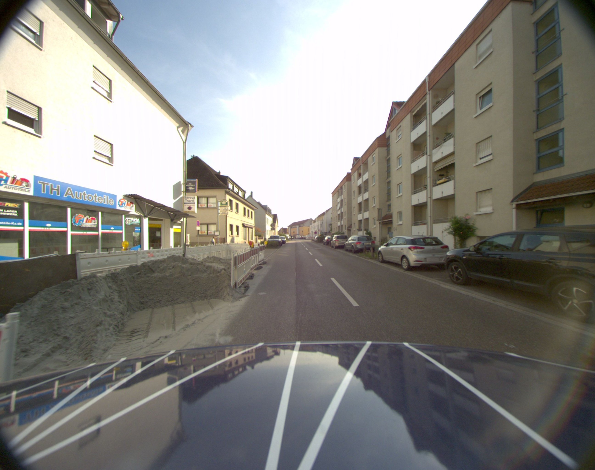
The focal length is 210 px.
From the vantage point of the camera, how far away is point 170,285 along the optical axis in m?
5.21

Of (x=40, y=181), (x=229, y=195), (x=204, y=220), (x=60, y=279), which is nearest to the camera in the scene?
(x=60, y=279)

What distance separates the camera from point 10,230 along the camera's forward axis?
583 centimetres

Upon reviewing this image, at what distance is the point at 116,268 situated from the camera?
526cm

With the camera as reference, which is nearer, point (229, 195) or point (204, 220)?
point (204, 220)

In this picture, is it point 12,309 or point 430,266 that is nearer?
point 12,309

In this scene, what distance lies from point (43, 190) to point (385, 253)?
13057mm

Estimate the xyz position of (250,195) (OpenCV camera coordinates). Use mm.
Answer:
(-12562, -10992, 54765)

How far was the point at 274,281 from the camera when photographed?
7.73 metres

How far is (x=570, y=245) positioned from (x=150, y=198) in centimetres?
1508

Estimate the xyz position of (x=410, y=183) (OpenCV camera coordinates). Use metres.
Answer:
(9.92, -4.75, 18.52)

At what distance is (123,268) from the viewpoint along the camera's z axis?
5436 millimetres

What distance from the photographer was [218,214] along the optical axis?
21.3 metres

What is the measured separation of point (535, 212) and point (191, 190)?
62.7ft

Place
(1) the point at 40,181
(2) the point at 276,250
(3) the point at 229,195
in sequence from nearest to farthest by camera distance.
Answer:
(1) the point at 40,181 → (2) the point at 276,250 → (3) the point at 229,195

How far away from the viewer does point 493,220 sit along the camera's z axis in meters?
10.8

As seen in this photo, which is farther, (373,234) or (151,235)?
(373,234)

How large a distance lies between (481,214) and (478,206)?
24.5 inches

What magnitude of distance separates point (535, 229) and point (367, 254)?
27.5ft

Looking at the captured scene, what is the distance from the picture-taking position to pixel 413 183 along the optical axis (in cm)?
1846

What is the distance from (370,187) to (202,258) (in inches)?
979

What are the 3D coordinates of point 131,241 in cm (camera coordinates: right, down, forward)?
(-946, 26, 1180)

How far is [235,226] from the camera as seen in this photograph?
27930 millimetres
